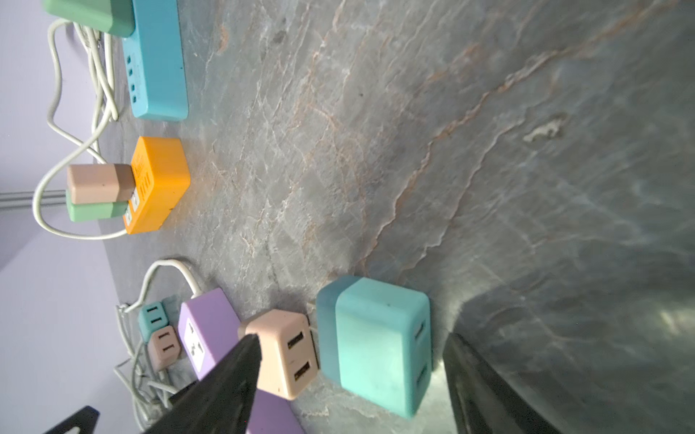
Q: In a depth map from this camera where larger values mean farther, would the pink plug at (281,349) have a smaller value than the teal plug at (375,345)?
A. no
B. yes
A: A. no
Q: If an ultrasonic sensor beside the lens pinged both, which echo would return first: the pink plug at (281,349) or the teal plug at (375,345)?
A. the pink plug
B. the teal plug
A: B. the teal plug
